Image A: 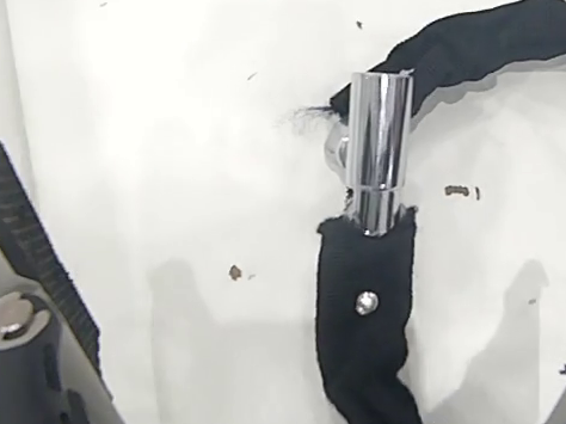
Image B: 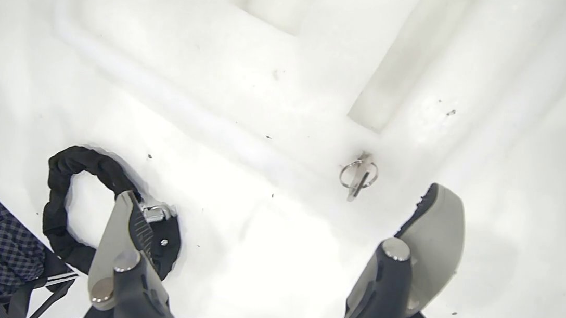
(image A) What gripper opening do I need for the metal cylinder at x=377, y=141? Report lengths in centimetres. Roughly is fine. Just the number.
2
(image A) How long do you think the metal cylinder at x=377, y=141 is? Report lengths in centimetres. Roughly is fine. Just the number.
5
